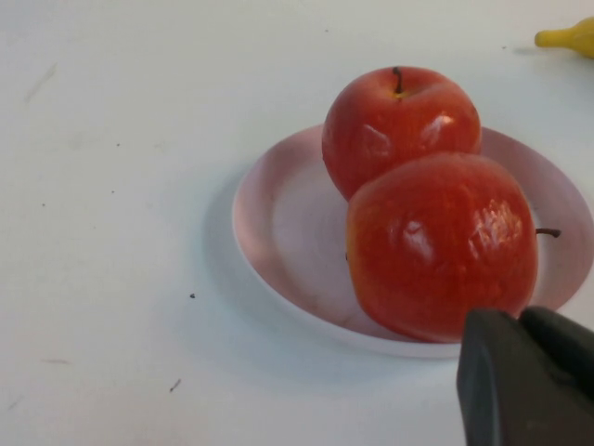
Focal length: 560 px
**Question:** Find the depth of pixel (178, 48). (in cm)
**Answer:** 48.5 centimeters

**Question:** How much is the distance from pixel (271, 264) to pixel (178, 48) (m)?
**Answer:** 0.276 meters

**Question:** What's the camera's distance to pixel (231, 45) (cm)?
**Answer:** 48.7 centimeters

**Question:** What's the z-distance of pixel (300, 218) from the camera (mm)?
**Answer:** 319 millimeters

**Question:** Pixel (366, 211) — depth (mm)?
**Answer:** 228 millimeters

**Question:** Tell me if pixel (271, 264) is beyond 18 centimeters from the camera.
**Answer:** yes

